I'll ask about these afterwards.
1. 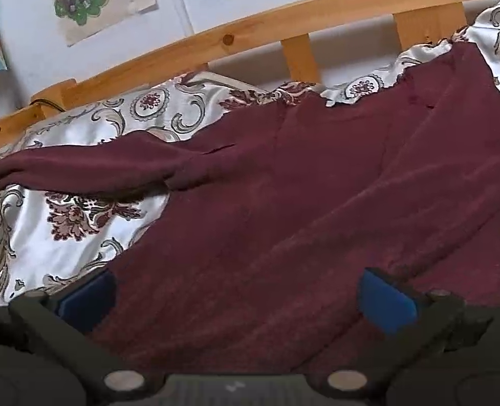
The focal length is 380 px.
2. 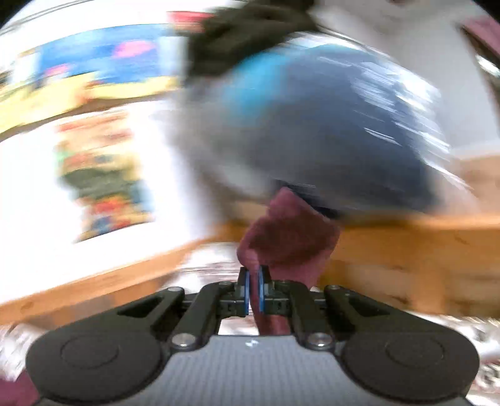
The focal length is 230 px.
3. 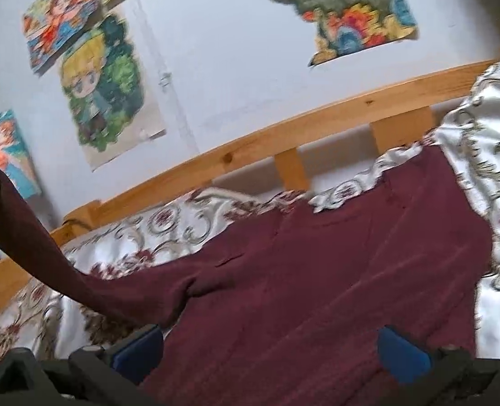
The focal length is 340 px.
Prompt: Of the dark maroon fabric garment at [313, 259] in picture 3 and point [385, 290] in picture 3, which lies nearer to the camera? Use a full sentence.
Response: In the comparison between the dark maroon fabric garment at [313, 259] in picture 3 and point [385, 290] in picture 3, the closer to the camera is point [385, 290] in picture 3.

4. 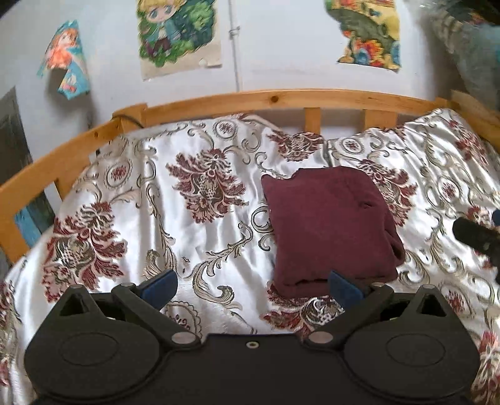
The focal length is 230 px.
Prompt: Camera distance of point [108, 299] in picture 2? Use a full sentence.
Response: Along the camera's viewing axis, point [108, 299] in picture 2 is 45.2 cm out.

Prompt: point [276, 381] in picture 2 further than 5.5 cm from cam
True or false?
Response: False.

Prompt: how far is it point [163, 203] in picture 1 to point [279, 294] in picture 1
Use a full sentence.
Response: A straight line from point [163, 203] in picture 1 to point [279, 294] in picture 1 would be 25.2 cm long.

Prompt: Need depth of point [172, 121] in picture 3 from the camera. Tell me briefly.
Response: The camera depth at point [172, 121] in picture 3 is 73.7 cm.

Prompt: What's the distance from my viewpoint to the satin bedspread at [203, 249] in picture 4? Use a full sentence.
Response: Seen from the camera, the satin bedspread at [203, 249] in picture 4 lies at a depth of 35.4 cm.

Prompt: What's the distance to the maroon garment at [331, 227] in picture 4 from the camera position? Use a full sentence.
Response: The maroon garment at [331, 227] in picture 4 lies at roughly 31.8 cm from the camera.

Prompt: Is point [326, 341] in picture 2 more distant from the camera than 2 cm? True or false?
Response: True.

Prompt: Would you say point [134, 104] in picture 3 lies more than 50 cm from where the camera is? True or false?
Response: True.

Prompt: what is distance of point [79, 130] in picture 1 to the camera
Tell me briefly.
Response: Point [79, 130] in picture 1 is at a depth of 54.6 cm.

